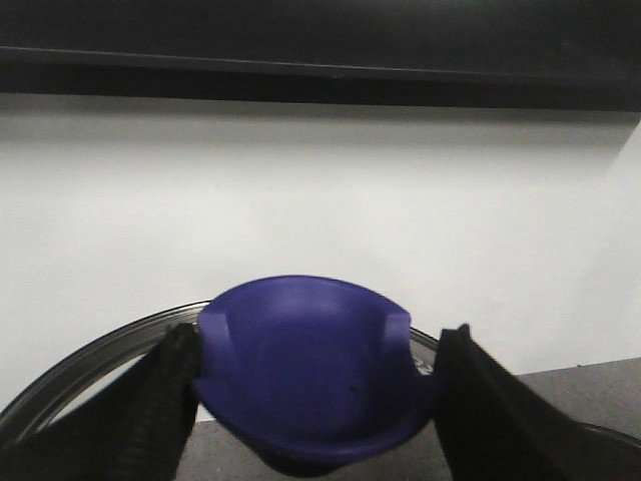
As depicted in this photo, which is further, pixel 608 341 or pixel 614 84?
pixel 608 341

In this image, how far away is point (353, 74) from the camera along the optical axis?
0.276 m

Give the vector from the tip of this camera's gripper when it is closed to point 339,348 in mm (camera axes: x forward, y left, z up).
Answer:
(19, -5, -2)

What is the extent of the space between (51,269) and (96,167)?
0.081 metres

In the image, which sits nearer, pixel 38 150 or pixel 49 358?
pixel 38 150

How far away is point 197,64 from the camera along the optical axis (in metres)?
0.255

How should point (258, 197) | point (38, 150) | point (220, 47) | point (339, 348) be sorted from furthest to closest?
point (258, 197) → point (38, 150) → point (220, 47) → point (339, 348)

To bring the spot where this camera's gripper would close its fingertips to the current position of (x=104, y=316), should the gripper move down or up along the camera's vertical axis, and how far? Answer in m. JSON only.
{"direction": "down", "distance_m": 0.038}

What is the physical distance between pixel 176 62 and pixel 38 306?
213mm

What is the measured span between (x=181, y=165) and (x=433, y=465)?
1.082 feet

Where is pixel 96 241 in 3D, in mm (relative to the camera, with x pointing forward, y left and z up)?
(344, 155, -14)

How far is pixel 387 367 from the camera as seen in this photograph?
12.8cm

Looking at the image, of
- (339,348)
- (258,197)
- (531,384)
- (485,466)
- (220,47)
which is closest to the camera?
(485,466)

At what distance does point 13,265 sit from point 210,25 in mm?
213

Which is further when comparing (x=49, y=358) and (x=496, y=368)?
(x=49, y=358)

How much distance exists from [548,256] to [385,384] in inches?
15.86

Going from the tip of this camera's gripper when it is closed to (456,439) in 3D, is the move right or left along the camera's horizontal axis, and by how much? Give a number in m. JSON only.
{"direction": "right", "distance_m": 0.027}

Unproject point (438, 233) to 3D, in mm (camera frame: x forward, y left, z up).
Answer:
(427, -101, -11)

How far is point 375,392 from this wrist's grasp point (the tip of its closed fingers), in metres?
0.019

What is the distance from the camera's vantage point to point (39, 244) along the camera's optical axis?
0.334 meters

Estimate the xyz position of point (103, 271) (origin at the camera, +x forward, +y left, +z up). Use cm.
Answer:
(35.5, 15.5, -3.6)

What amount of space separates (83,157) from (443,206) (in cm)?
27.5

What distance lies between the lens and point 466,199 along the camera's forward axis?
1.378ft

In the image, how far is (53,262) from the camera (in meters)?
0.342

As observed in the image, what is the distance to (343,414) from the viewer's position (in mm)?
118

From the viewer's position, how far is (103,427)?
0.069m

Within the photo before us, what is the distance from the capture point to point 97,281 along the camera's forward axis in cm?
35.6
